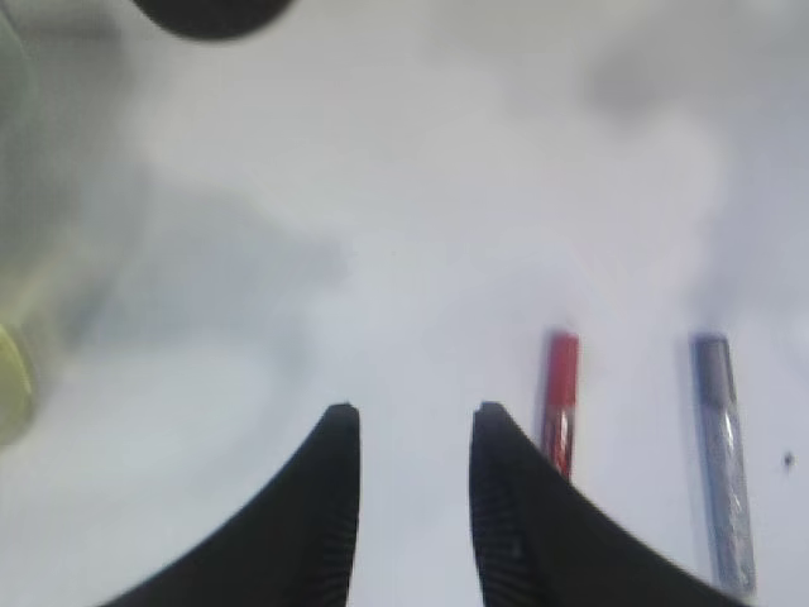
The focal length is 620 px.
Prompt: Calculate the tool-frame translation, excluding approach, that aligns the gripper with the silver glitter glue tube at x=723, y=454. [meters]
Response: 0.138 metres to the right; 0.098 metres down

Prompt: Is the opaque red cap at x=563, y=357 sitting left or right of the fingertips?
Response: right

Prompt: Compute the distance along the gripper's forward axis from the finger tips to the opaque red cap at x=563, y=357. [meters]
Response: 0.143 metres

